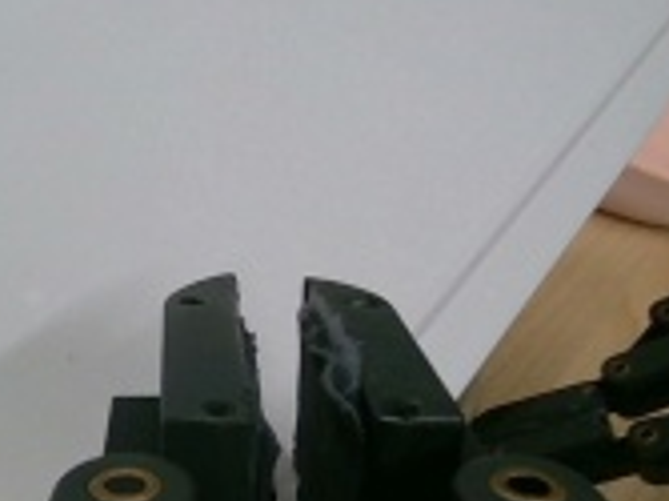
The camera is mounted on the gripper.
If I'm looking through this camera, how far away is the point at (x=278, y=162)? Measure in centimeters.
14.2
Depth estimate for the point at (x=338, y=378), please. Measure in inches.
3.4
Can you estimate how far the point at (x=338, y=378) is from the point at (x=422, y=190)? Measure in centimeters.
6.8
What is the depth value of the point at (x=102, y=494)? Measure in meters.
0.067
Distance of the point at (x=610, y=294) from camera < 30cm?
no
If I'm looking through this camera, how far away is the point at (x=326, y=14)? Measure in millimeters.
169
